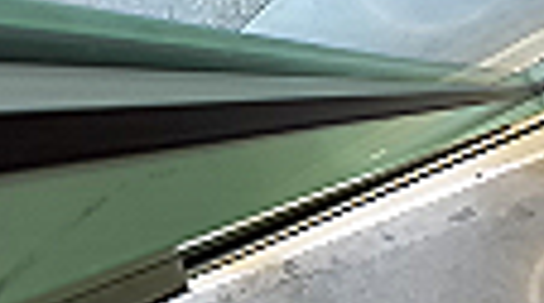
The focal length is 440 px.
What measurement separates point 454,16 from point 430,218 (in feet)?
1.51

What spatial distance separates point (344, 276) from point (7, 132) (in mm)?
1124

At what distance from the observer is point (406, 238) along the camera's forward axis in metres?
1.04

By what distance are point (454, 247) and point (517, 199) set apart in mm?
178

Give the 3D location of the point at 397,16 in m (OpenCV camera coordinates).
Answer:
(0.286, -0.309, 0.971)

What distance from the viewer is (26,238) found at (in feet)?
0.47

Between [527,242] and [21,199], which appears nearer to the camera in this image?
[21,199]

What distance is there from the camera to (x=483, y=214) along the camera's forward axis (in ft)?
3.04

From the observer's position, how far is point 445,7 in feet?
3.01

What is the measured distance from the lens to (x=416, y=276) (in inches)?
40.94

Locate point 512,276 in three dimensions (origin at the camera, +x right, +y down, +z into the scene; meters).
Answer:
(0.512, 0.267, 0.909)

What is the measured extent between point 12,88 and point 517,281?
1017 millimetres

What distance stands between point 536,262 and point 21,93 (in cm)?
99.8

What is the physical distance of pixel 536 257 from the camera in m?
0.88

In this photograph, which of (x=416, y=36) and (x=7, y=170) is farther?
(x=416, y=36)

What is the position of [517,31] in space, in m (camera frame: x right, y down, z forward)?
(0.496, -0.244, 0.845)

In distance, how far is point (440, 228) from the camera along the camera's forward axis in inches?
38.97

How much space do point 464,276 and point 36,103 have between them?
1.02 meters

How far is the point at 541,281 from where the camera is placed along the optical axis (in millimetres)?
876

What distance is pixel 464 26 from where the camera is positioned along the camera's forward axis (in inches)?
35.50
